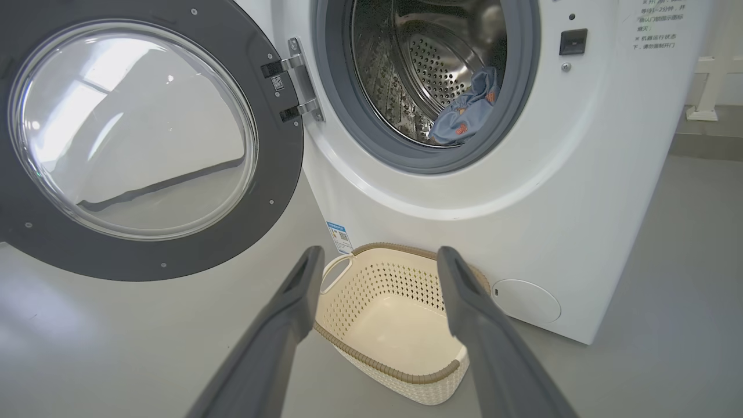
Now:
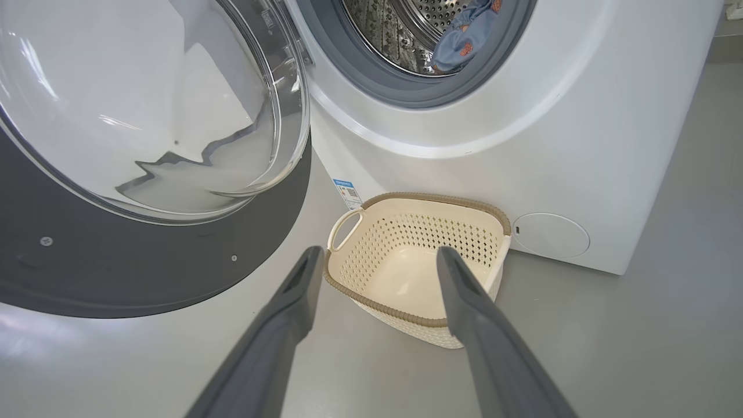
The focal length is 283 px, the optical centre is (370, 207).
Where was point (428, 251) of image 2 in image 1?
[411, 302]
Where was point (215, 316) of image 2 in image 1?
[186, 350]
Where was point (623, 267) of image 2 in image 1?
[590, 337]
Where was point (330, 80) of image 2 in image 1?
[338, 138]
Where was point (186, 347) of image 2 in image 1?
[151, 380]
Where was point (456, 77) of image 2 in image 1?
[453, 151]
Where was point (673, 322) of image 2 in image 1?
[634, 394]
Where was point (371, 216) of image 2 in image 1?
[359, 263]
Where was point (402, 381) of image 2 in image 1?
out of view
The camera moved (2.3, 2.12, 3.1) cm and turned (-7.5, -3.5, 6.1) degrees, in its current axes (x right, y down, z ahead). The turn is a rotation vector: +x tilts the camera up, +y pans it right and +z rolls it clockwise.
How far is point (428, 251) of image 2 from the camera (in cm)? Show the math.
In image 1: (411, 302)
Lens distortion: small
Without the rotation = (411, 302) rotated by (7.5, 3.5, -6.1) degrees = (435, 258)
Parallax in x = 435 - 428 = 7 px, too small to triangulate
Depth by eye ~ 58.2 cm
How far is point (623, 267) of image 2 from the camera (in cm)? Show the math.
In image 1: (590, 337)
Lens distortion: too large to triangulate
Depth by eye ~ 39.2 cm
